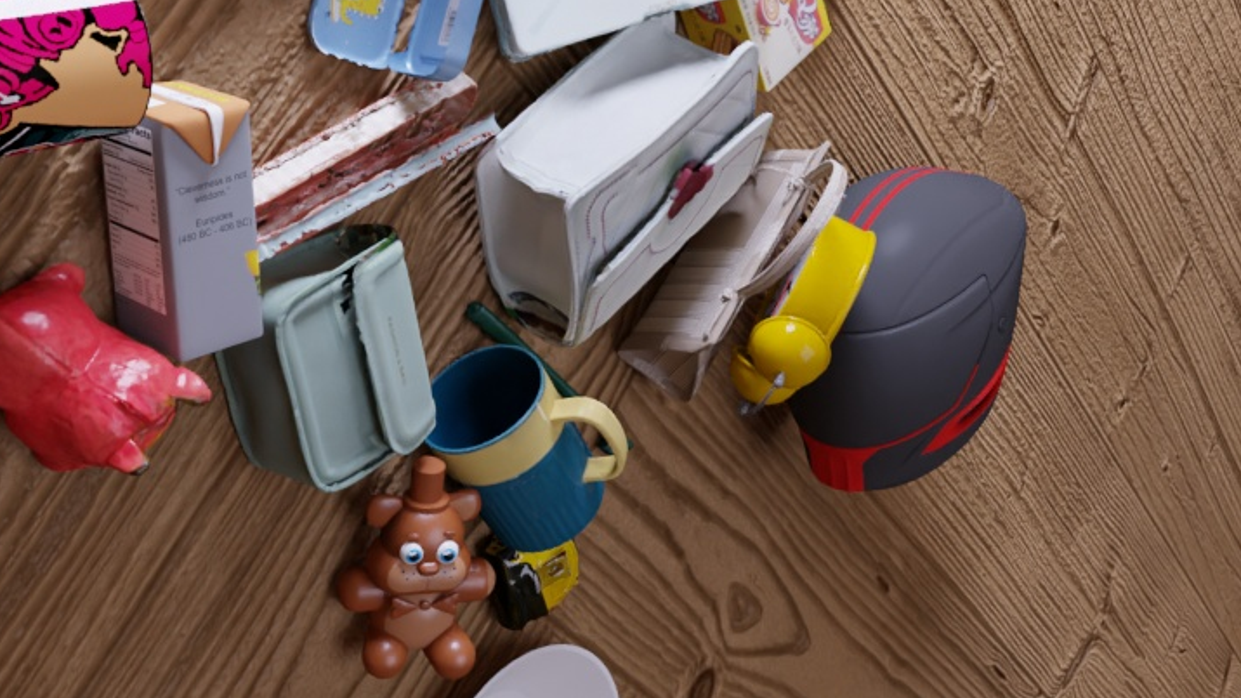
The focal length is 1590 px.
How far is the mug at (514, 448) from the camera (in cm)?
96.8
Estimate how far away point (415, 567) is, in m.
0.900
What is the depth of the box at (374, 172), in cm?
88.0
